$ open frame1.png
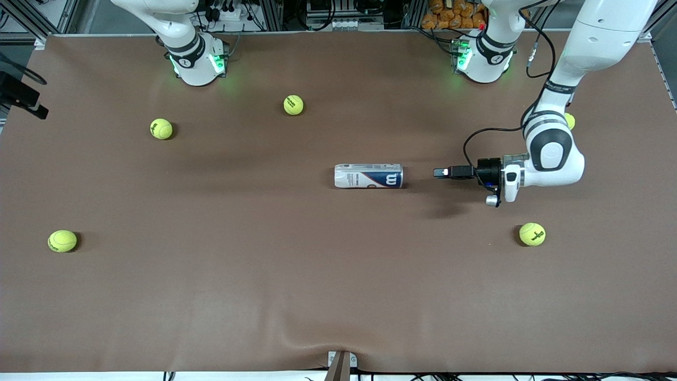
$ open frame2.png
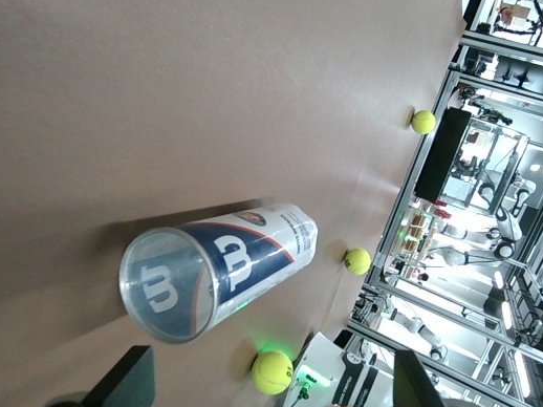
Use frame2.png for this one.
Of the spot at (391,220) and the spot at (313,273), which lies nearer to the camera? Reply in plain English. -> That's the spot at (313,273).
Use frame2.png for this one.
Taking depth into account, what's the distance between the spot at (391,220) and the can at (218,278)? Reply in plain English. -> I get 81.2 in.
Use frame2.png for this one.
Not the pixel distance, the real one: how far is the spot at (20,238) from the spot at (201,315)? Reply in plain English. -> Roughly 4.7 in in a straight line.
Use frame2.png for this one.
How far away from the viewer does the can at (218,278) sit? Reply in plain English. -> Approximately 10.3 in.
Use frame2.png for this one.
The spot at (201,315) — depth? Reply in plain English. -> 10.9 in, roughly.
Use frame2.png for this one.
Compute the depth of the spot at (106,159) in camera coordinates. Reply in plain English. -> 9.2 in.
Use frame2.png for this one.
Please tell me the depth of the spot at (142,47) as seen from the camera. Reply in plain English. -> Approximately 8.9 in.
